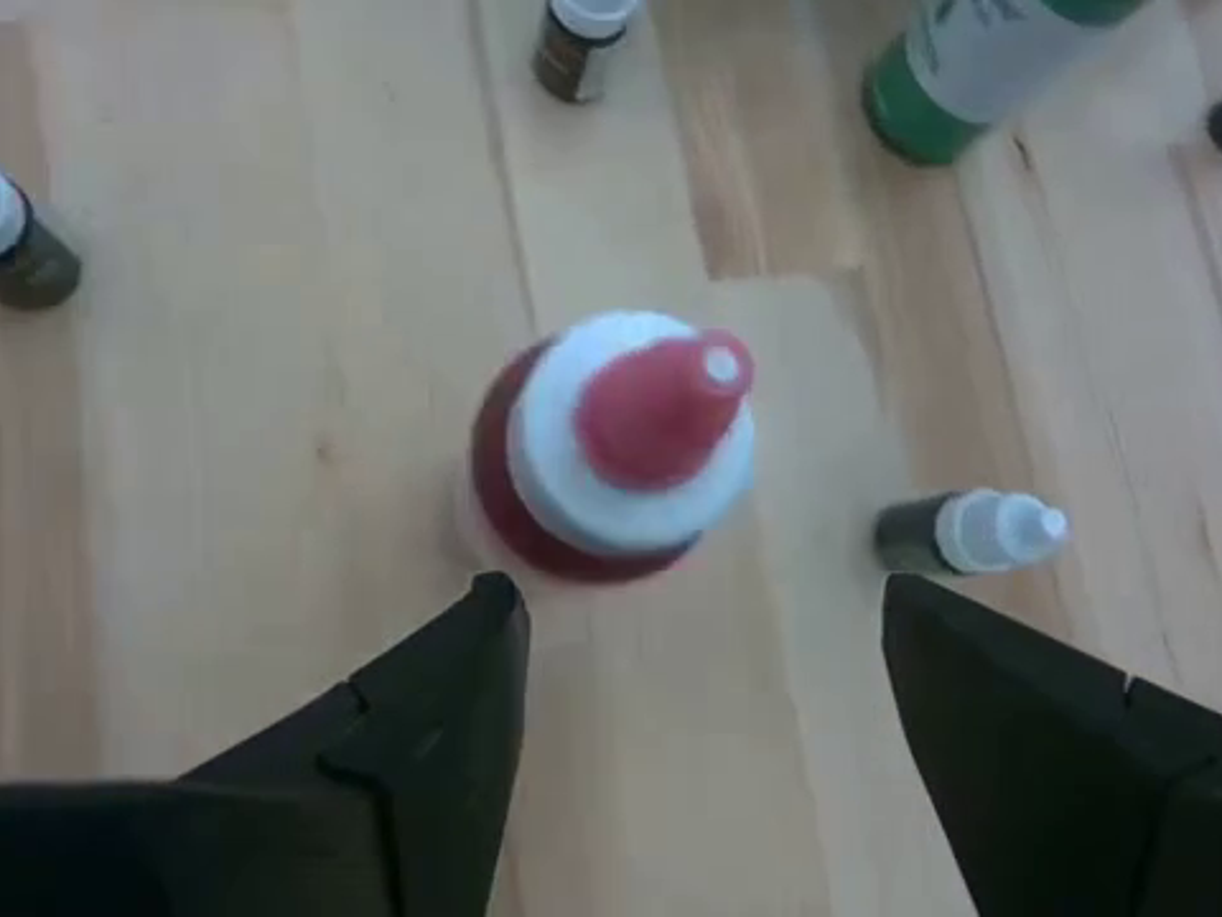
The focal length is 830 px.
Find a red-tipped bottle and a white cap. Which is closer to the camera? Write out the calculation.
Red-tipped bottle: at (612, 429), depth ≈ 8.3 cm
White cap: at (1001, 533), depth ≈ 16.4 cm
Comparison: 8.3 < 16.4
Closer: red-tipped bottle
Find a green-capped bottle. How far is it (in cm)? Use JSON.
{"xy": [986, 49], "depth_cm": 18.1}
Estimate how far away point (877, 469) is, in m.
0.21
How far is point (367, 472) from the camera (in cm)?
17.7
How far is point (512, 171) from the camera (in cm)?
19.5
